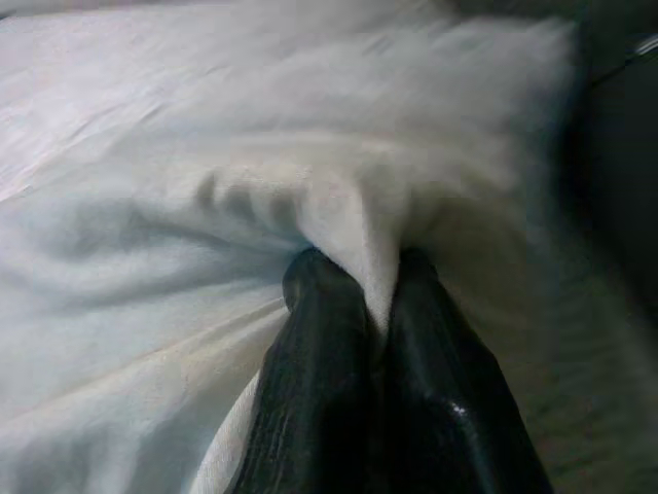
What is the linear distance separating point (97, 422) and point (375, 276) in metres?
0.063

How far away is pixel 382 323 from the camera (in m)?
0.070

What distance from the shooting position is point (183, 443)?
0.265 feet

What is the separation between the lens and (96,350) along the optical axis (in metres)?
0.105

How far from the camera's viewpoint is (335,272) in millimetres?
76

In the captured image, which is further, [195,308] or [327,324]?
[195,308]

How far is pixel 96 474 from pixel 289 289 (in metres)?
0.051

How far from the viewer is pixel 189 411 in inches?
3.20

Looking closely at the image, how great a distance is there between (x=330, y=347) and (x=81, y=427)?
6.0cm

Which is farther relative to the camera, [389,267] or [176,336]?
[176,336]

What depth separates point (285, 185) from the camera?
8.7 centimetres

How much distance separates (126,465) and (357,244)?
0.060m

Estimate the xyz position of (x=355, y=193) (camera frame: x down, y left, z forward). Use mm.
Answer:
(-9, -5, 84)

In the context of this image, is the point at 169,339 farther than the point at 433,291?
Yes

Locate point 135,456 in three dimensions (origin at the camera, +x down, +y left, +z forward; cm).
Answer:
(4.1, 3.7, 8.0)

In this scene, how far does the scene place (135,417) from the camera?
0.081 m

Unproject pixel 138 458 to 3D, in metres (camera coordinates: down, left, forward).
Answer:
(0.041, 0.036, 0.080)

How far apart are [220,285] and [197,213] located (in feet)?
0.066

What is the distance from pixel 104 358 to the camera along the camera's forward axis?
102 millimetres

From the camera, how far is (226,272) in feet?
0.364

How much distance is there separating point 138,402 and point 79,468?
1.7cm
